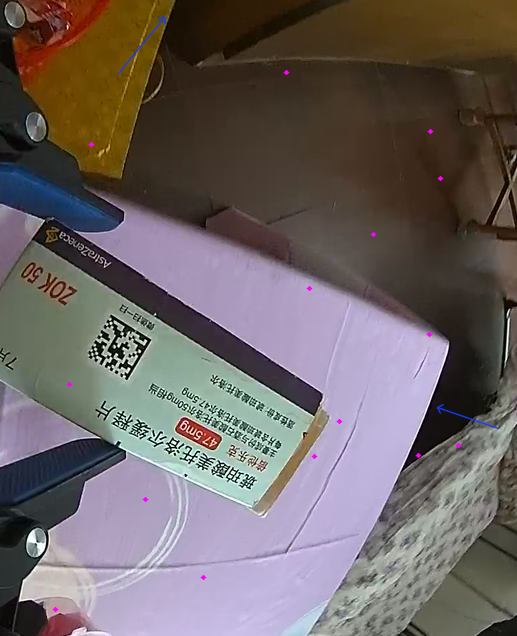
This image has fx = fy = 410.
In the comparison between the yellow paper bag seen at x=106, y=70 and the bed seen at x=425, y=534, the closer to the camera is the yellow paper bag.
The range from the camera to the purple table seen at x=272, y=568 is 31.6 centimetres.
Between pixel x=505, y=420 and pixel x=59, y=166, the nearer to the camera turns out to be pixel x=59, y=166.
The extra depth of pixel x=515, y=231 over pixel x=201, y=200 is 36.6 centimetres.
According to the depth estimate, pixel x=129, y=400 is 10.3 centimetres from the camera.
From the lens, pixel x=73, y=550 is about 20.3 centimetres away.
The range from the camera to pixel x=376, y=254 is 104.6 centimetres.
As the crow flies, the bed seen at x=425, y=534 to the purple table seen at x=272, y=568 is 78.1 centimetres.
